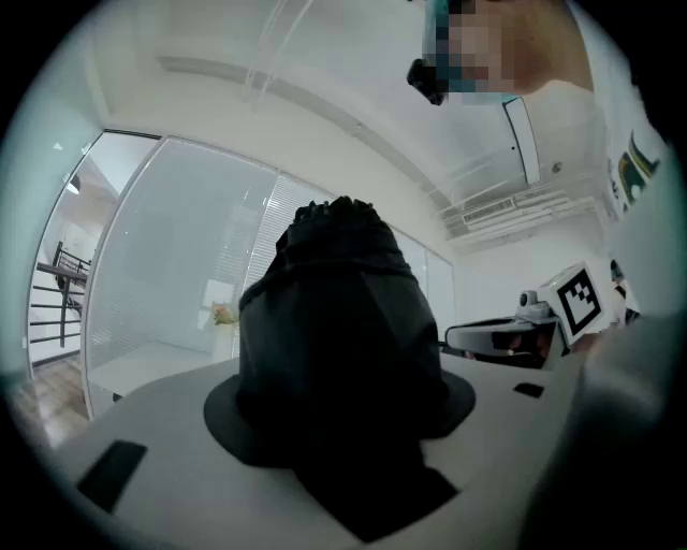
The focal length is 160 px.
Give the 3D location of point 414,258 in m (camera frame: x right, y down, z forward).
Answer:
(0.995, -0.221, 2.163)

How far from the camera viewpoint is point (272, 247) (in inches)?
43.44

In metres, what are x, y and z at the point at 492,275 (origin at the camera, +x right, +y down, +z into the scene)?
(2.964, 0.030, 2.579)

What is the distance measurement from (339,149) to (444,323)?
303.8cm

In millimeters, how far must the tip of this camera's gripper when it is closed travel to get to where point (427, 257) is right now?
2662

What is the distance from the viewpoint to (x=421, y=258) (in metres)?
2.263

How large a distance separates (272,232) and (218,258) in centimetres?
41.5

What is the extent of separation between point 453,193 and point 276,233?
10.109 ft

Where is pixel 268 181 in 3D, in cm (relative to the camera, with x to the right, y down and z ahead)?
(-61.4, -76.1, 114.8)

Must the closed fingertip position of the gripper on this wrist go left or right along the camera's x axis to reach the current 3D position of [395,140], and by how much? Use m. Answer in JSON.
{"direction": "right", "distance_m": 0.713}

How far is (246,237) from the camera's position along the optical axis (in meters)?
1.006

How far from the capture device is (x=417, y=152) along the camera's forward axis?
1.941m

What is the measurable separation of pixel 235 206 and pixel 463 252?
403.4cm

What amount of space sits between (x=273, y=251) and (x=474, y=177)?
10.587 feet

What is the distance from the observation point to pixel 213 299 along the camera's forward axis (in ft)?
2.726

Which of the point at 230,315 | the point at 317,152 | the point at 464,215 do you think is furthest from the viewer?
the point at 464,215

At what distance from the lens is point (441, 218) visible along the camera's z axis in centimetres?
306.7

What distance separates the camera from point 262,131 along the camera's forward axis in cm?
112.3

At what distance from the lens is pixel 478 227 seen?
2.372m

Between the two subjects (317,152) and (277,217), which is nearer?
(277,217)

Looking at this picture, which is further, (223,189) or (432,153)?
(432,153)

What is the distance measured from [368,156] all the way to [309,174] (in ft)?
3.726

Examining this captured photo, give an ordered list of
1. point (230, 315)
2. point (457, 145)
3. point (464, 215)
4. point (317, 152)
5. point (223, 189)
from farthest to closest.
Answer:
point (464, 215)
point (457, 145)
point (317, 152)
point (223, 189)
point (230, 315)

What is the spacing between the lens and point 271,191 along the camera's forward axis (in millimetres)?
1149

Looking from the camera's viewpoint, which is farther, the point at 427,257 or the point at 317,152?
the point at 427,257

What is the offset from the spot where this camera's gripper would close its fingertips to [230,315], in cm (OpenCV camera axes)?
(-57.2, 15.1, 58.5)

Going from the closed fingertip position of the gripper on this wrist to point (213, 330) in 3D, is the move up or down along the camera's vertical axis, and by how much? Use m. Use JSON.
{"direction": "down", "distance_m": 0.289}
